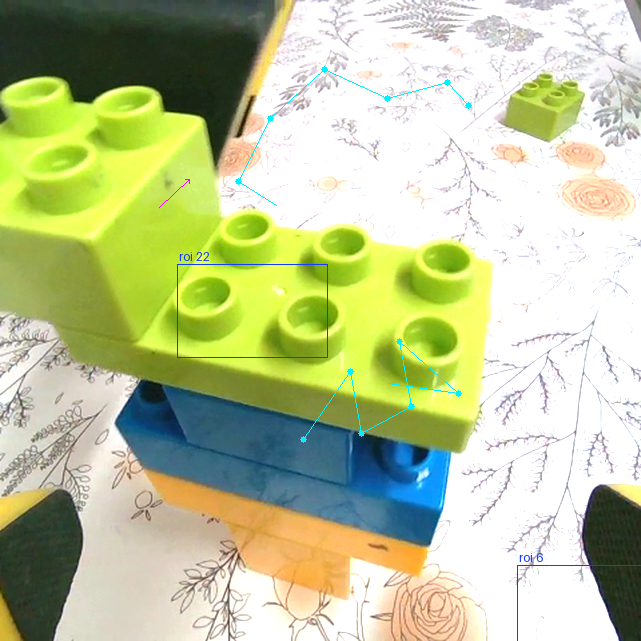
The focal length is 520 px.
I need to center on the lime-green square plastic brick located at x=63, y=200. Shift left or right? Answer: Left.
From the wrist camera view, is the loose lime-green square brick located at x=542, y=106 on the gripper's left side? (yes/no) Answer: No.
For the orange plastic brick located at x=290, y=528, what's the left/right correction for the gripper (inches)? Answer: Left: 0.3 in.
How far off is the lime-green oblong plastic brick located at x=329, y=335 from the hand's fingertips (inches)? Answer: 1.8 in.
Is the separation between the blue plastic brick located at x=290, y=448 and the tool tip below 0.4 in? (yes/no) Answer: No.
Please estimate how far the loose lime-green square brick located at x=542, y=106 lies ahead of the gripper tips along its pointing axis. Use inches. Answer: 9.8 in.
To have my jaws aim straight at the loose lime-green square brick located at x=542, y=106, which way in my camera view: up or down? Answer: Up.
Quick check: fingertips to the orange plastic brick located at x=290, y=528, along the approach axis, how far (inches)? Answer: 0.4 in.
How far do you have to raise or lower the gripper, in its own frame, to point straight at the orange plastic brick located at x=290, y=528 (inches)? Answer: Down: 0.5 in.
